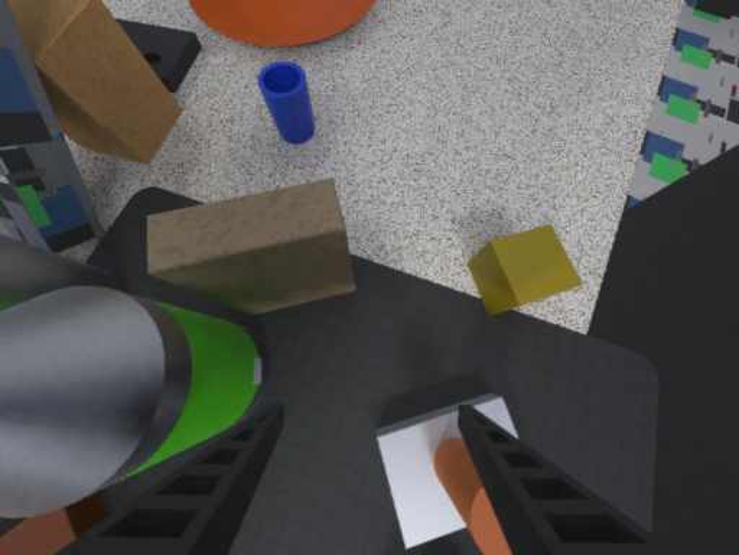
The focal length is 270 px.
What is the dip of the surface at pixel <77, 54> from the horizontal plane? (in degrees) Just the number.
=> 90
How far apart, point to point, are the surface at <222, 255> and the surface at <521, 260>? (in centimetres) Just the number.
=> 16.0
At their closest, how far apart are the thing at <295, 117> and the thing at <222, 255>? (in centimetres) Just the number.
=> 11.5
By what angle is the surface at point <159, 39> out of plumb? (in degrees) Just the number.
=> 90
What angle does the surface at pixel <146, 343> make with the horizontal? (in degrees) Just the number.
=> 54
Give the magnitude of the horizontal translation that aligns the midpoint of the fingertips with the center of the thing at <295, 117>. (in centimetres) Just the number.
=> 22.7
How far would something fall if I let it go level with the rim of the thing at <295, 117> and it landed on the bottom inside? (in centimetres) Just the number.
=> 4.4
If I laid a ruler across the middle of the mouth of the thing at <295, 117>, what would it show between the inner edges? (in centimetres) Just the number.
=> 2.8
